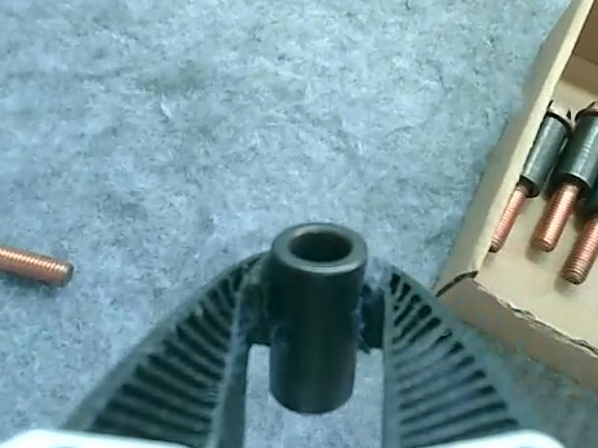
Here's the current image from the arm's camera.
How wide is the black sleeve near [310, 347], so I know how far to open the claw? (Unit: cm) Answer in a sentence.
Side to side, the width of the black sleeve near [310, 347] is about 1.8 cm.
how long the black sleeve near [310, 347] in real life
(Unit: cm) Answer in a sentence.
The span of the black sleeve near [310, 347] along its longest direction is 4.0 cm.
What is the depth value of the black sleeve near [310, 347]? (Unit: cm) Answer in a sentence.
The camera depth at the black sleeve near [310, 347] is 11.7 cm.
